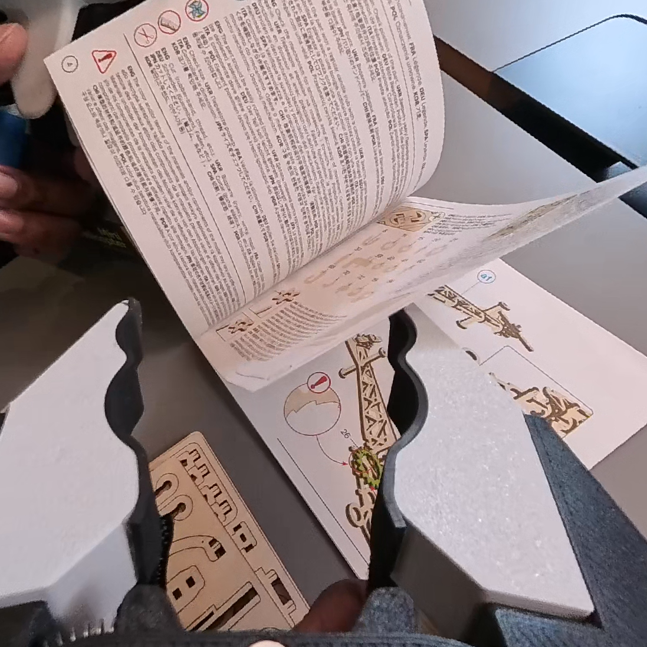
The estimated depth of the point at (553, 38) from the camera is 34.1 cm.
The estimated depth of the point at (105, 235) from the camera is 27.3 cm.
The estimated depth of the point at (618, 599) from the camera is 6.6 cm.
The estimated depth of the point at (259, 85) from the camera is 18.7 cm.
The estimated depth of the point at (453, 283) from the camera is 23.8 cm.
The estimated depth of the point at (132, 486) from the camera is 7.1 cm.
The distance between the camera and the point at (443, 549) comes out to 6.8 cm.
